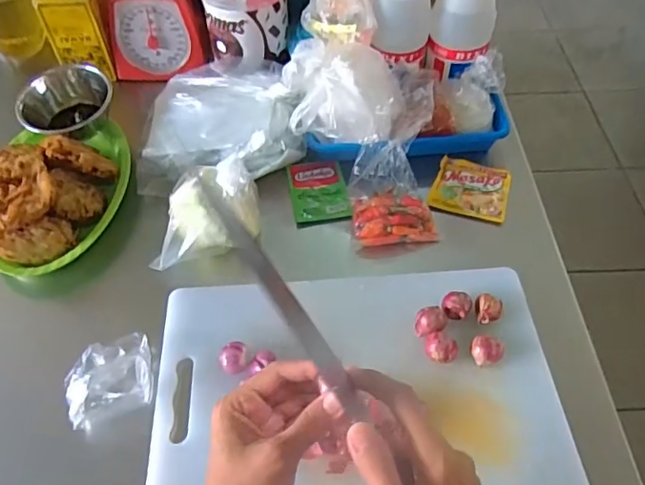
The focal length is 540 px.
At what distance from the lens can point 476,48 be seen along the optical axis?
2.056 ft

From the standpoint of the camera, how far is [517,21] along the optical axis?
2512 millimetres

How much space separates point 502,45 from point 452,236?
2.163 m

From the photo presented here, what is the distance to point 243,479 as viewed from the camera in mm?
306

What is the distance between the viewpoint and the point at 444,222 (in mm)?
617

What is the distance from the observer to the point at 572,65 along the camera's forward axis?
2.178 m

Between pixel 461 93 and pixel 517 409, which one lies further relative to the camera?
pixel 461 93

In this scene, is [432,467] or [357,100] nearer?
[432,467]

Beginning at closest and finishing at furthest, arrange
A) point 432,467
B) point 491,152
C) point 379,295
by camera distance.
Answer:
point 432,467 < point 379,295 < point 491,152

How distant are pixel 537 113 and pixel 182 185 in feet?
6.203

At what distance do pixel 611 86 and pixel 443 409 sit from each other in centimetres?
207.6

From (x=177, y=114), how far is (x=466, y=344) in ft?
1.389

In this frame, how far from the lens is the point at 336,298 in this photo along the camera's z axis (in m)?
0.539

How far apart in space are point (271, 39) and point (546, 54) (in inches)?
78.13

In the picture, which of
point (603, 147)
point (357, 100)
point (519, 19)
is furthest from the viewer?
point (519, 19)

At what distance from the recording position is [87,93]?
2.233 feet

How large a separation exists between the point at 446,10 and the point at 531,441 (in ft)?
1.503

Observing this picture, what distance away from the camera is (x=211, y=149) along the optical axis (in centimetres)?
62.5

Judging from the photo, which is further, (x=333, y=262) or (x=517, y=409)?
(x=333, y=262)

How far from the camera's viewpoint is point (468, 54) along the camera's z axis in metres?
0.633

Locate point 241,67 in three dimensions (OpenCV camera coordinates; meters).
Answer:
(-0.107, -0.232, 0.721)

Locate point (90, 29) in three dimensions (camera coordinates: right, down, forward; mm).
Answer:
(-309, -283, 721)

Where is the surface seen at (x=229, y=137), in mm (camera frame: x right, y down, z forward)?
(-108, -121, 628)
